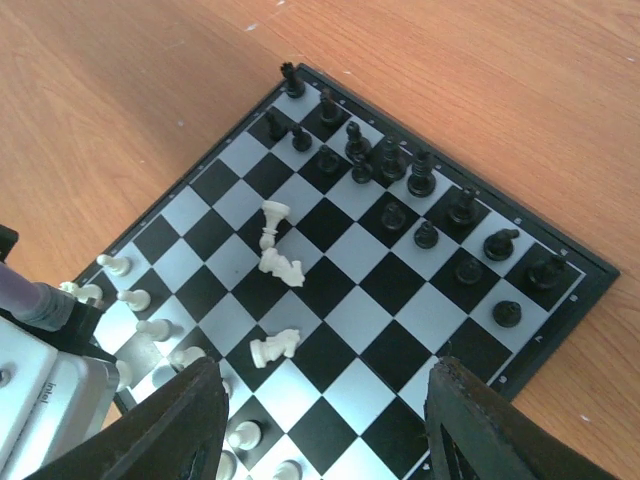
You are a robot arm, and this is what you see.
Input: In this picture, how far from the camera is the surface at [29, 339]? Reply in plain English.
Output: Seen from the camera, the surface at [29, 339] lies at a depth of 11.6 cm.
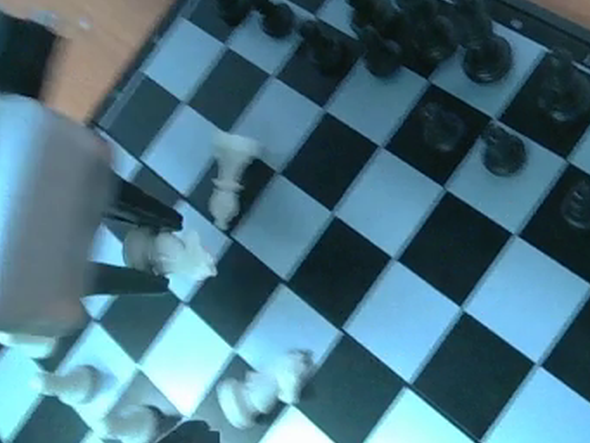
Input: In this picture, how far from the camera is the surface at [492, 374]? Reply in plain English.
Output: Seen from the camera, the surface at [492, 374] lies at a depth of 21.9 cm.
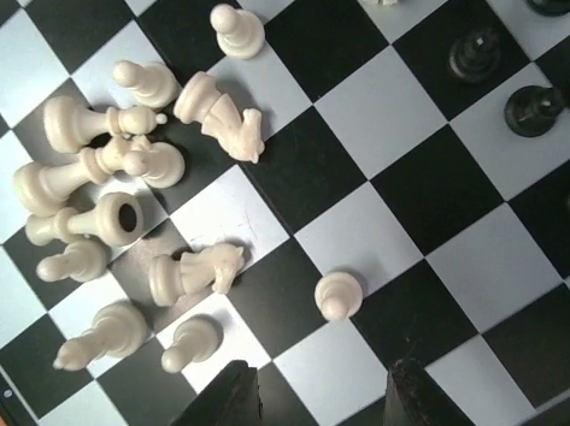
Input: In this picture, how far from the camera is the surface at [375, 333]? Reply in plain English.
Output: Seen from the camera, the surface at [375, 333] lies at a depth of 15.9 cm.
